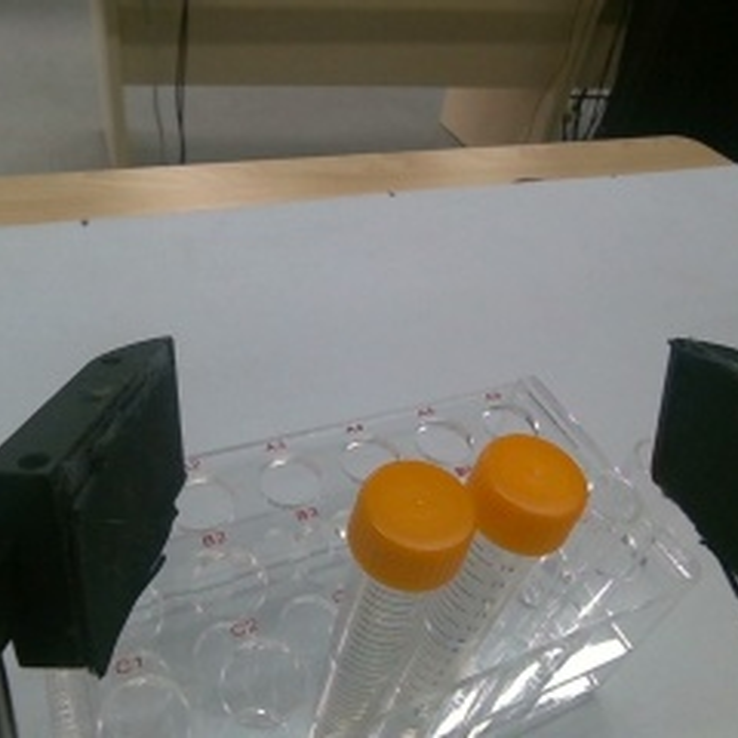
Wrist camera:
Operator: Tell me if the orange cap seen at (410,515) would slide into a 44 millimetres opening without touching the sides.
Robot: yes
Operator: Distance of the orange cap seen at (410,515) from the lens?
Robot: 112 millimetres
